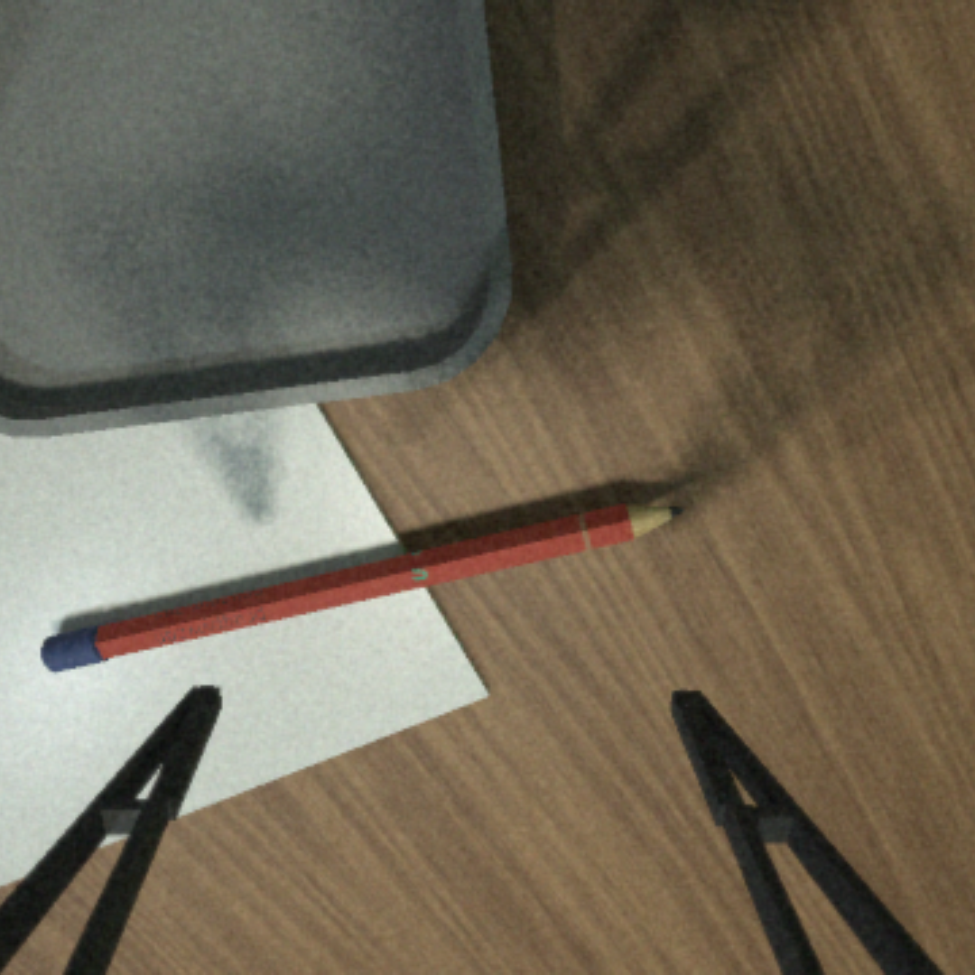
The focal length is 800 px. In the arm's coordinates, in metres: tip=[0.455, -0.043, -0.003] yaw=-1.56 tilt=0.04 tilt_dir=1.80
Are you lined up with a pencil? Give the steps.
Pencil: at (356, 583)
Where the gripper would land: (453, 580)
Gap right in the image ≈ -0.021 m
Gap up in the image ≈ 0.005 m
Image right, in the arm's axes = (cos(yaw), sin(yaw)) = (cos(-1.56), sin(-1.56)) = (0.011, -1.000)
Image up, in the arm's axes = (-sin(yaw), cos(yaw)) = (1.000, 0.011)
Move = gap right × image right + gap up × image up = -0.021 × (0.011, -1.000) + 0.005 × (1.000, 0.011) = (0.005, 0.021) m
New position = tip + move = (0.455, -0.043) + (0.005, 0.021) = (0.460, -0.022) m
Length of the move = √(0.005² + 0.021²) = 0.022 m
Lined up (within 0.02 m)? 0.022 ≥ 0.02, so no
